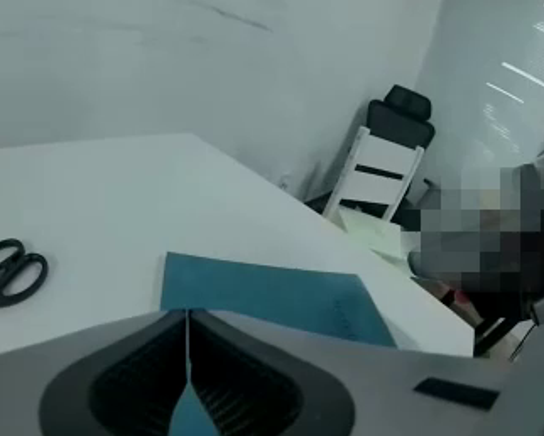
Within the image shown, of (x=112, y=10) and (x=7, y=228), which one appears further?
(x=112, y=10)

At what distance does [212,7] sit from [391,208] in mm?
996

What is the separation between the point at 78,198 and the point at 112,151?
0.14 meters

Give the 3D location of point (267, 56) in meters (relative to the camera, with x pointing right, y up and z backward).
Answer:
(0.016, 0.583, -0.844)

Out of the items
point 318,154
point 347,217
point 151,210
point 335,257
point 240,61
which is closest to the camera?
point 151,210

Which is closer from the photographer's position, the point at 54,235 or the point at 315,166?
the point at 54,235

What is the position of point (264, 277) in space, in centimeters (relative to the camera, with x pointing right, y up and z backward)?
(-0.6, -5.8, -25.2)

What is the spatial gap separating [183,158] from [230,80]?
19.89 inches

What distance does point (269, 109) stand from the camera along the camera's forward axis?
1.02 metres

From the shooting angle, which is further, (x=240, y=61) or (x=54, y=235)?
(x=240, y=61)

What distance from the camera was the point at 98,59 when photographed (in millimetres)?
414

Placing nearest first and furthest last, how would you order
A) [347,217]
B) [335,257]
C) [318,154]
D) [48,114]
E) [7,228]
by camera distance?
[7,228] < [335,257] < [48,114] < [347,217] < [318,154]

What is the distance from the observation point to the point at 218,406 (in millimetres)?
90

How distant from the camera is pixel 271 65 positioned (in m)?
0.89

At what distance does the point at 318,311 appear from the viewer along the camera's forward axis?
9.54 inches

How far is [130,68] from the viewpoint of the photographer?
489mm

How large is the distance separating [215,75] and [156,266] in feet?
2.30

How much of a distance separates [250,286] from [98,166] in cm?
26.6

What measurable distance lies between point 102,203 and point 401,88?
206.1 centimetres

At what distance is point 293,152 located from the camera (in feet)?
4.49

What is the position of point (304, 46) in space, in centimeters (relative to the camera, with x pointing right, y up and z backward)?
(18.1, 71.2, -98.0)

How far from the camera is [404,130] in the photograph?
1.77 metres

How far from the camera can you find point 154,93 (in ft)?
1.91
